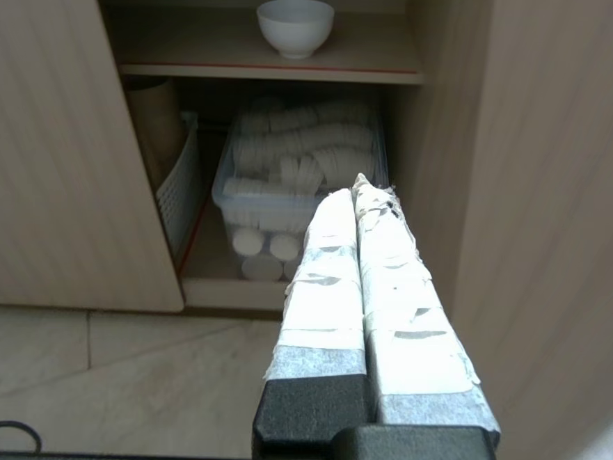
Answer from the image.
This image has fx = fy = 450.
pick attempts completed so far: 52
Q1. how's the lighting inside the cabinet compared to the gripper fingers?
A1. darker, mostly in shadow

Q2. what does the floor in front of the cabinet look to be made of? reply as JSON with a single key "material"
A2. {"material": "tile"}

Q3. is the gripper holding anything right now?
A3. No, the fingers are closed together with nothing held between them.

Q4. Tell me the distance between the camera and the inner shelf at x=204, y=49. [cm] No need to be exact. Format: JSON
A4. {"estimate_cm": 70}

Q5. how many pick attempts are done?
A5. 52 pick attempts

